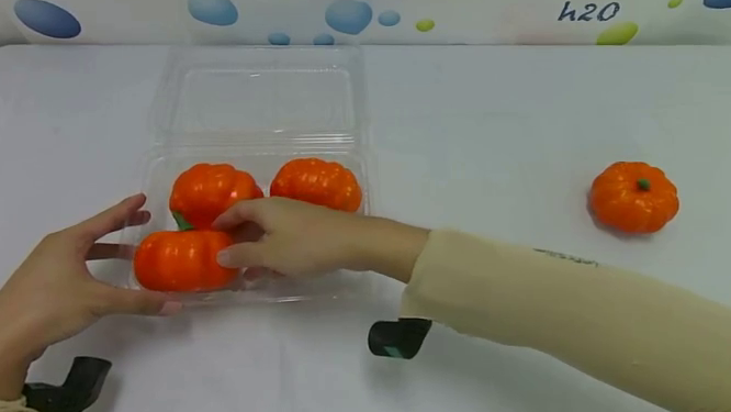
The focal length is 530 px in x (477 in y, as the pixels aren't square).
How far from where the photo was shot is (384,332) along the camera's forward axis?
0.38m

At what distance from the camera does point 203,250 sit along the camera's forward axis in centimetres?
42.3

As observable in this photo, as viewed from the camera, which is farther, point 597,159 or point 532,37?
point 532,37

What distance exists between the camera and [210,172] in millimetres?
463

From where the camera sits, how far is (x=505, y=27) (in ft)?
2.17

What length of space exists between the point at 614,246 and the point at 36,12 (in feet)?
2.29

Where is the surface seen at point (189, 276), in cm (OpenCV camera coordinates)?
(-13.8, 6.1, 41.9)

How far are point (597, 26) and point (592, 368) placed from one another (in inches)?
21.73

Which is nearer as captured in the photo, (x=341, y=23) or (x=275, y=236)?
(x=275, y=236)

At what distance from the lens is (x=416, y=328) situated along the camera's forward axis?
0.37 m

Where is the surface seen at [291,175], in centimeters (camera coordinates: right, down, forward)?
(-6.7, -3.1, 47.4)

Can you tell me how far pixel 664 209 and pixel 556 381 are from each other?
213mm

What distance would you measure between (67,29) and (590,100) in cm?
63.9

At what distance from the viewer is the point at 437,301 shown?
331mm

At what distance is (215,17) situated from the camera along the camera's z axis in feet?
2.00

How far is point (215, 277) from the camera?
42.8cm

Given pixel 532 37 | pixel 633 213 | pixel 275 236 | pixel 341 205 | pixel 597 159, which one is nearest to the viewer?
pixel 275 236

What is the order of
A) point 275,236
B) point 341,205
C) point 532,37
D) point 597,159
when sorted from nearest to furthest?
point 275,236, point 341,205, point 597,159, point 532,37

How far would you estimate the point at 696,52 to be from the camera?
27.78 inches

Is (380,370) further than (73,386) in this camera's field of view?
Yes

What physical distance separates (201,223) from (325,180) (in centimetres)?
11.5

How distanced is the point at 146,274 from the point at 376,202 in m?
0.24

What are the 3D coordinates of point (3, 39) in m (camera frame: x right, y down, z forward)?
(-0.432, -0.220, 0.619)
